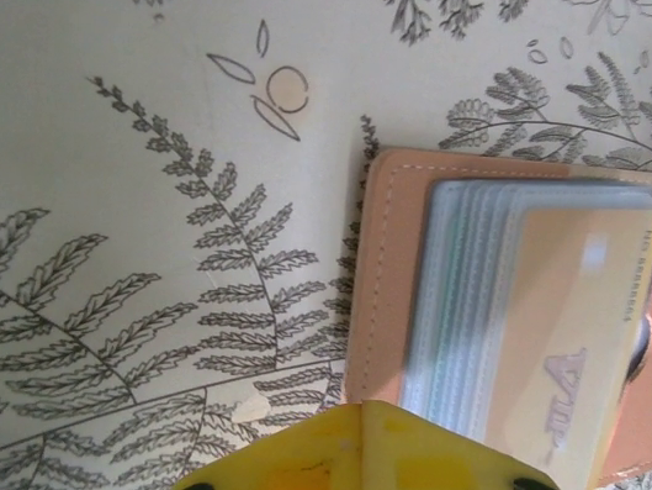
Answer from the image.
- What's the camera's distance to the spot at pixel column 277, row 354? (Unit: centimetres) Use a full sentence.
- The camera sees the spot at pixel column 277, row 354 at a depth of 9.1 cm.
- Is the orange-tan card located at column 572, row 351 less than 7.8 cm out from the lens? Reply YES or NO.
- NO
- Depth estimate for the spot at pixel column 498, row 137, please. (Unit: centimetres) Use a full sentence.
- The depth of the spot at pixel column 498, row 137 is 10.5 cm.
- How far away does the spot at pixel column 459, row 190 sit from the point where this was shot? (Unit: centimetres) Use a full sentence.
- The spot at pixel column 459, row 190 lies at roughly 9.2 cm from the camera.
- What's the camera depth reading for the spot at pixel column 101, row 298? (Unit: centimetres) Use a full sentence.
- The depth at the spot at pixel column 101, row 298 is 7.3 cm.
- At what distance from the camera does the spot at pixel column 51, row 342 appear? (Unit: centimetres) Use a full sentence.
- The z-distance from the camera to the spot at pixel column 51, row 342 is 7.1 cm.
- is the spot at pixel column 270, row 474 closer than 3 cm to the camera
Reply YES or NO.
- NO
